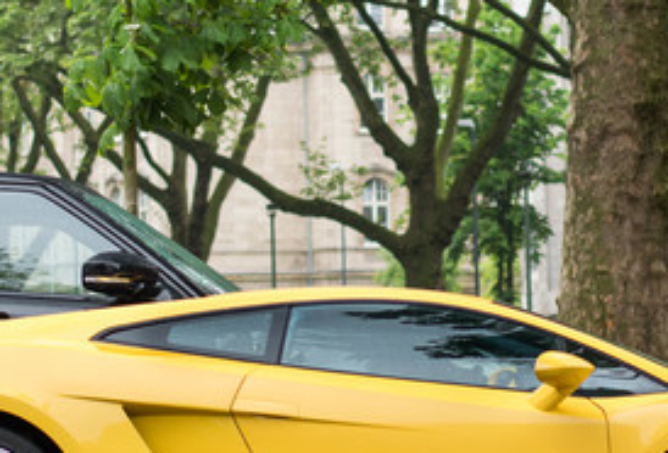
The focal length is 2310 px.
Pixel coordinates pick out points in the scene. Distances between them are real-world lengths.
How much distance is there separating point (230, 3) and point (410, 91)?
21774mm

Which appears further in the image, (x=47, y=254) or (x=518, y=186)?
(x=518, y=186)

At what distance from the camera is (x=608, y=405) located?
8314mm

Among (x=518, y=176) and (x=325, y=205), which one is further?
(x=518, y=176)

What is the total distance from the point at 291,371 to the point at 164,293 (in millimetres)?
1259

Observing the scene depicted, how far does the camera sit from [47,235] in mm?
9904

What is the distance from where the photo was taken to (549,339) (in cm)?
850

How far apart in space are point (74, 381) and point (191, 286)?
135 centimetres

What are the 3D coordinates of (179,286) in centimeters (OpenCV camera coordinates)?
(-64, 25, 958)

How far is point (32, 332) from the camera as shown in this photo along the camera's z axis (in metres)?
8.58

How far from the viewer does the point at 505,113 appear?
35007mm

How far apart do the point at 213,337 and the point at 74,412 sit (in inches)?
23.5

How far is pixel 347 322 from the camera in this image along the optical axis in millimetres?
8545

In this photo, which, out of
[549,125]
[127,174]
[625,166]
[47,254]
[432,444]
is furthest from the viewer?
[549,125]

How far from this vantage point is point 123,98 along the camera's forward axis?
14.5m

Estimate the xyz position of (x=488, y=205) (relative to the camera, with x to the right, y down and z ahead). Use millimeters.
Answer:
(3916, -528, 58455)

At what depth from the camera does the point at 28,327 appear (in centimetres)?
861

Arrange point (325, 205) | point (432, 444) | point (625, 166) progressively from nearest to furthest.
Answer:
point (432, 444) < point (625, 166) < point (325, 205)

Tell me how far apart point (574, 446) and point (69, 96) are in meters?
6.99

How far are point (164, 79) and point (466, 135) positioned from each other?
4472 cm

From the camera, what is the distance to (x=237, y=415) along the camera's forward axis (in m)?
8.31

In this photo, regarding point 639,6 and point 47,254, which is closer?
point 47,254

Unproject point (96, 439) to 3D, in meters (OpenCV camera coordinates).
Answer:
(-0.84, 0.76, 8.27)
